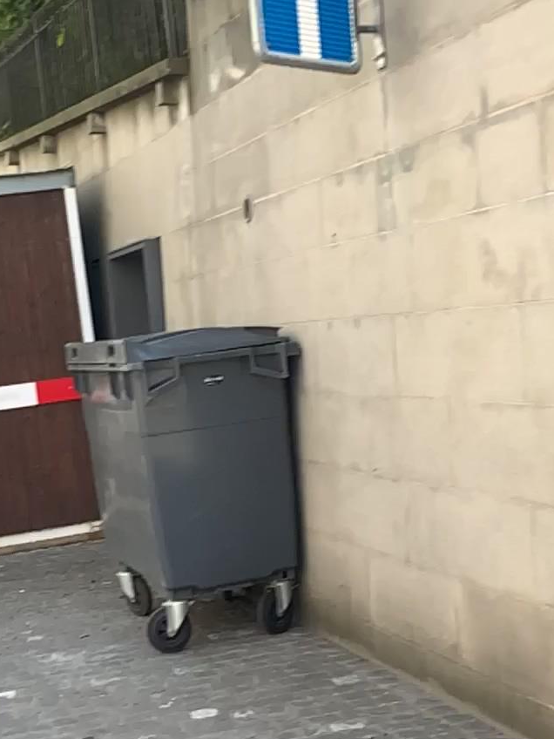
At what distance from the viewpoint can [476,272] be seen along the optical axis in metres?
4.39

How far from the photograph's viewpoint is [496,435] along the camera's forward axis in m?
4.33

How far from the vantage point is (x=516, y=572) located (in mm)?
4275

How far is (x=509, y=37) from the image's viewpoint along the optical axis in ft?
13.4
